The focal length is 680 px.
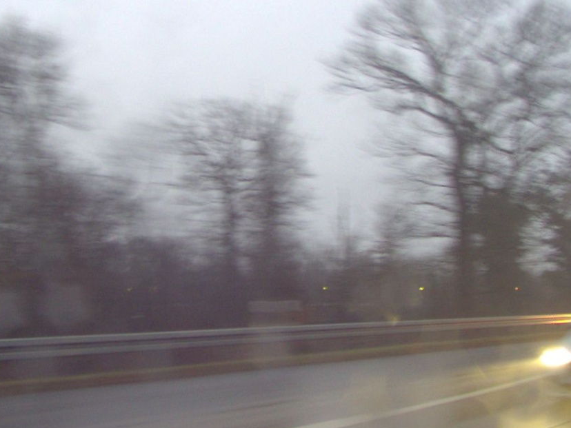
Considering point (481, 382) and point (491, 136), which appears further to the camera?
point (491, 136)

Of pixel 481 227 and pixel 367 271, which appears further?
pixel 367 271

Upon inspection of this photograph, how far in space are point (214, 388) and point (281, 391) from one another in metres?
1.04

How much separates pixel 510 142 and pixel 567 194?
6271 mm

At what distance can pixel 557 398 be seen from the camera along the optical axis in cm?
977

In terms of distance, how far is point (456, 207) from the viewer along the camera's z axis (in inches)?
1844

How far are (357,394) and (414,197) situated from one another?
37616 millimetres

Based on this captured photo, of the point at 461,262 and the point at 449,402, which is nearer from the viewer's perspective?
the point at 449,402

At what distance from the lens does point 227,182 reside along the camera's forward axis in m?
57.1

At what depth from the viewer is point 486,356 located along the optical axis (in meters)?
16.0

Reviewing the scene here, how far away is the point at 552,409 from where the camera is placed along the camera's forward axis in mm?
9064

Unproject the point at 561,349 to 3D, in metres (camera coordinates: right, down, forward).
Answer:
(3.51, 1.70, 9.34)

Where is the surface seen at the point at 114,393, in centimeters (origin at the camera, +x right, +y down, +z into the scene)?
(-241, 244, 926)

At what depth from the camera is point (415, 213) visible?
46063mm

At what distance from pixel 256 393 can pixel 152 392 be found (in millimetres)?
1467

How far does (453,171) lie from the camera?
1763 inches

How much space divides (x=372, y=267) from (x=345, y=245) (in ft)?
10.9

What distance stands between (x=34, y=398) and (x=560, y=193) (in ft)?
133

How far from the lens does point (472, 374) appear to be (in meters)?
12.5

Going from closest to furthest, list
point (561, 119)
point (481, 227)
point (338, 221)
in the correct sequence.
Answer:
point (561, 119) < point (481, 227) < point (338, 221)

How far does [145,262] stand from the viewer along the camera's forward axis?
119 feet

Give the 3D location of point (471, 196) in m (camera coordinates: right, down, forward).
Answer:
(11.66, -0.98, 46.49)

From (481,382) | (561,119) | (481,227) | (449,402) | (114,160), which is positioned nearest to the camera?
(449,402)
